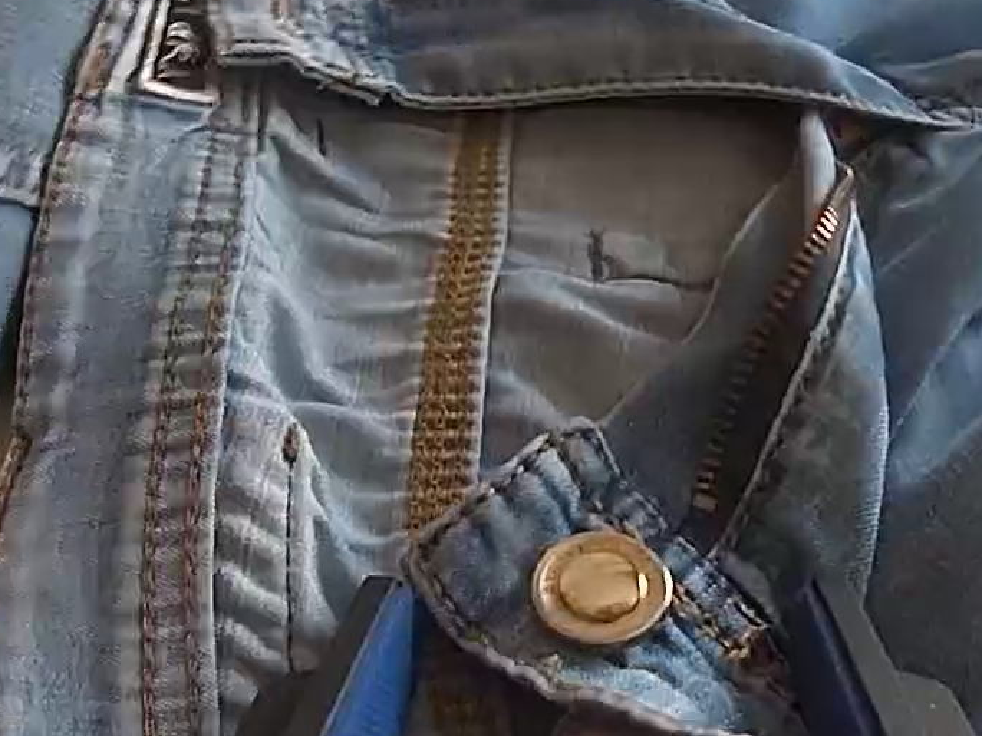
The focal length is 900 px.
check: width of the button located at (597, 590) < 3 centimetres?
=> yes
